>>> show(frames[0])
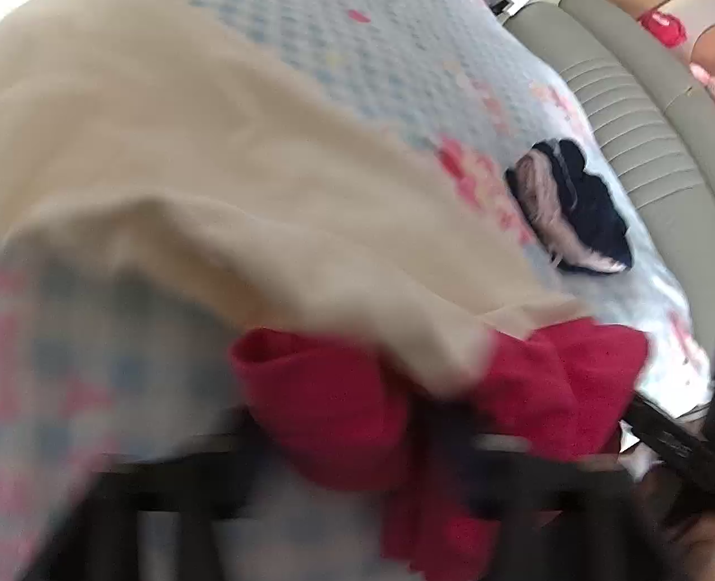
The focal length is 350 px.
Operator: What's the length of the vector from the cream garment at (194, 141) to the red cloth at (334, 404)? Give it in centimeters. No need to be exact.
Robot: It comes to 15 cm.
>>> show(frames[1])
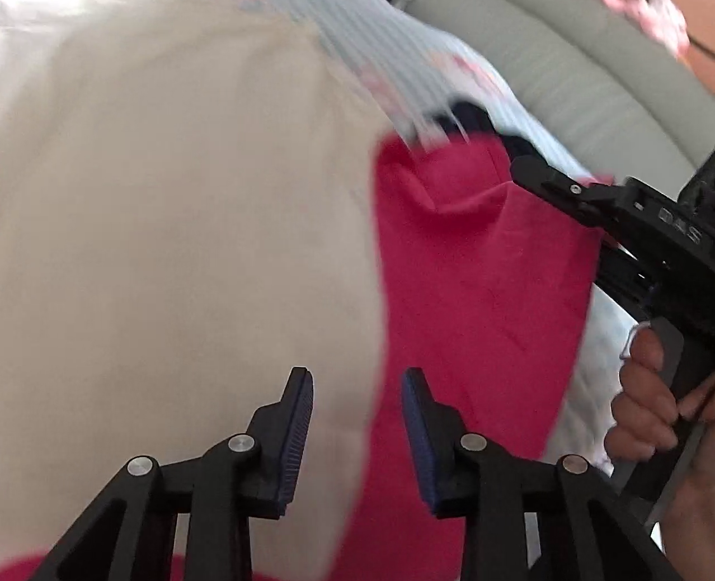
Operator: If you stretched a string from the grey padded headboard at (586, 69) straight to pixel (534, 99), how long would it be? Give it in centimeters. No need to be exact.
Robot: Around 19 cm.
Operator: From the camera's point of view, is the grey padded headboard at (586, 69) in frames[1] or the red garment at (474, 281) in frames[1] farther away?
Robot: The grey padded headboard, it's more distant.
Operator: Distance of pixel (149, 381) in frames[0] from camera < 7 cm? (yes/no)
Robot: No.
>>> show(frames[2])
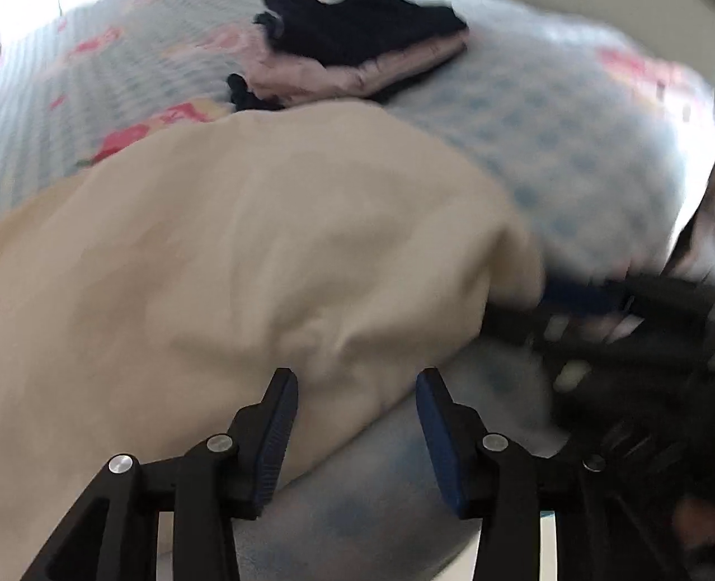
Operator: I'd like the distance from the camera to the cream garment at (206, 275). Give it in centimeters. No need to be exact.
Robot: It's about 14 cm away.
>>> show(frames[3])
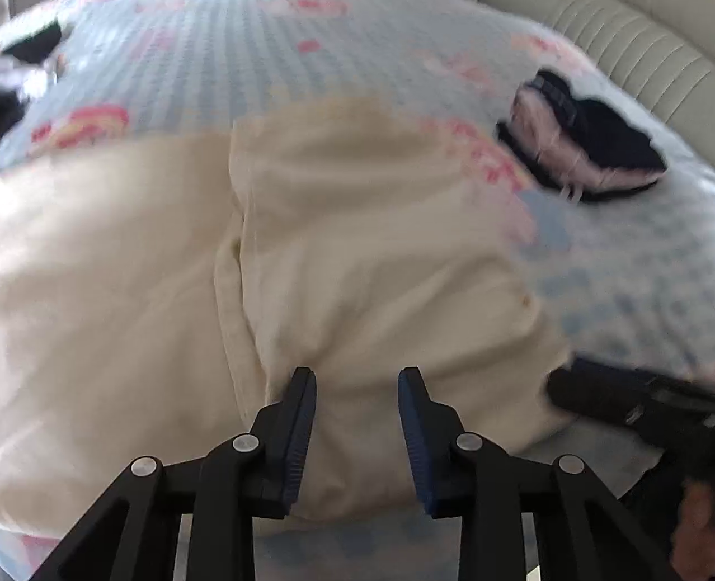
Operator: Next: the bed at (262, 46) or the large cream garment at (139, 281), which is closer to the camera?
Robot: It looks like the large cream garment is nearer.
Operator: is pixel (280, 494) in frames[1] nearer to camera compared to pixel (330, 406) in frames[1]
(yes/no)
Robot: Yes.
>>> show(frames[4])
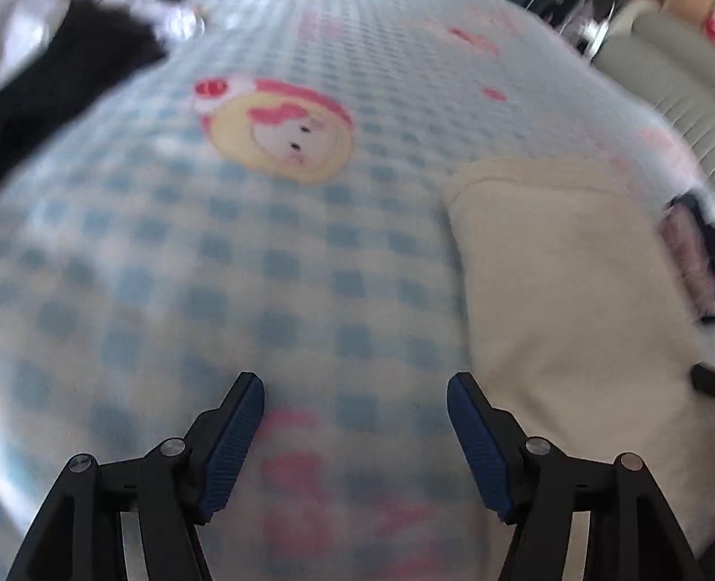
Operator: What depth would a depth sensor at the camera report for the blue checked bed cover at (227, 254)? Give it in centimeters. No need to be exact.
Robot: Somewhere near 15 cm.
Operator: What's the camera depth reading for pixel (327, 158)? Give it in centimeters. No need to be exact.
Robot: The camera is 20 cm from pixel (327, 158).
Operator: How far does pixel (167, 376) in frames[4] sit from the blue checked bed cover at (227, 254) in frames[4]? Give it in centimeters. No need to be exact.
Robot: Roughly 6 cm.
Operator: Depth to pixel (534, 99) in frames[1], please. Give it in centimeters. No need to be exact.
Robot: I'd estimate 73 cm.
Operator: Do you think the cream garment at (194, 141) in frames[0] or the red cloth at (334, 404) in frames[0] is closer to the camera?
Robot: The closer one is the red cloth.
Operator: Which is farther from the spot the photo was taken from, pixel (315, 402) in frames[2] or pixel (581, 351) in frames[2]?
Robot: The farther one is pixel (315, 402) in frames[2].
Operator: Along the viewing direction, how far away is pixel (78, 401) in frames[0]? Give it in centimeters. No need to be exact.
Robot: It's roughly 9 cm from the lens.
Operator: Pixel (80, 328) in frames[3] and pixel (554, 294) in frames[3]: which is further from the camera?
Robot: Pixel (554, 294) in frames[3] is the farther one.
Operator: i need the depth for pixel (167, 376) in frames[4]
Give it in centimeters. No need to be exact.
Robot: Estimated at 11 cm.
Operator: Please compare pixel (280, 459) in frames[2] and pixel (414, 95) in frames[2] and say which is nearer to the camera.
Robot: Pixel (280, 459) in frames[2] is the nearer one.
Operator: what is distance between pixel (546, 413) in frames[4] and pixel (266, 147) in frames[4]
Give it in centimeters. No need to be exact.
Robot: It comes to 21 cm.
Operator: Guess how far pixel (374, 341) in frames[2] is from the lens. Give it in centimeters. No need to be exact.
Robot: Looks like 13 cm.
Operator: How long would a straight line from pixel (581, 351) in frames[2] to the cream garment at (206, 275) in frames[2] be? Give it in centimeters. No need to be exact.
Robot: Straight line: 15 cm.
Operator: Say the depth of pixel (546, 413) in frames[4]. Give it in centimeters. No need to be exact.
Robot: Estimated at 12 cm.
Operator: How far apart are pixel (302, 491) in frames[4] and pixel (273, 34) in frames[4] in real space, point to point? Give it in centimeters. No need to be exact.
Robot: It's about 44 cm.
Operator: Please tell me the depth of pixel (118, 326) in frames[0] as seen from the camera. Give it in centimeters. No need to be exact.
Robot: Looks like 11 cm.
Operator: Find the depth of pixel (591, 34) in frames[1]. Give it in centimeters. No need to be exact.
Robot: Around 60 cm.
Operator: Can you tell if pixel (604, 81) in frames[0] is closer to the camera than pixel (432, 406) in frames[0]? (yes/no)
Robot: No.
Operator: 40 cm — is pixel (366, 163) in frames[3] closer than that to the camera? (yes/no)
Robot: Yes.
